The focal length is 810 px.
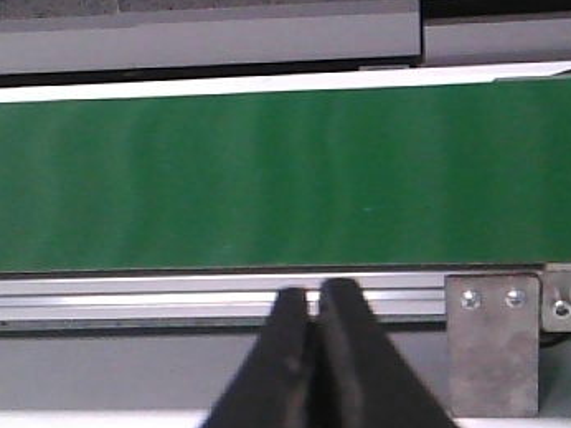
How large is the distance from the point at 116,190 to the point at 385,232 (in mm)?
122

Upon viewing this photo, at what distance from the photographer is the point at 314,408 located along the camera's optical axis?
0.088 m

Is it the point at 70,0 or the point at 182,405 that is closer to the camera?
the point at 182,405

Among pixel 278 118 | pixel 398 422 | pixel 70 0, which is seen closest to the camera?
pixel 398 422

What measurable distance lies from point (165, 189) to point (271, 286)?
0.258 feet

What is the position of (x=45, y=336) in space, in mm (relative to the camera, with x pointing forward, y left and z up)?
(392, 111, -56)

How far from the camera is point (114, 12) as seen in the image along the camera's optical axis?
593mm

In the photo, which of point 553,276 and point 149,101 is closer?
point 553,276

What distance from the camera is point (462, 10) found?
0.583m

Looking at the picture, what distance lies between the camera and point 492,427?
1.061 feet

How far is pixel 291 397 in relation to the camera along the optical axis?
0.086 m

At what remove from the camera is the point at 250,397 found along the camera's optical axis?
0.086m

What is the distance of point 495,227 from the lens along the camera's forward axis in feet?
1.010

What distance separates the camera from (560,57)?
587mm

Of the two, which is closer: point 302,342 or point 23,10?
point 302,342

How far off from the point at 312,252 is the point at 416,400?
0.224 m

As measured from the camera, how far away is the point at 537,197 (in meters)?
0.322

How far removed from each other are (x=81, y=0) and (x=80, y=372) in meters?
0.321

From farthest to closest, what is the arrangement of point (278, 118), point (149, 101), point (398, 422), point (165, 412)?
point (149, 101), point (278, 118), point (165, 412), point (398, 422)

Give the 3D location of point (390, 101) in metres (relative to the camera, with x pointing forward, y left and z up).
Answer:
(0.403, -0.053, 0.056)

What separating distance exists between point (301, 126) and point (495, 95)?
98 millimetres

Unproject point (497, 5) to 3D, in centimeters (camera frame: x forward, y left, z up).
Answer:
(57.9, -15.5, 15.2)

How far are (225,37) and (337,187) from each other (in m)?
0.299
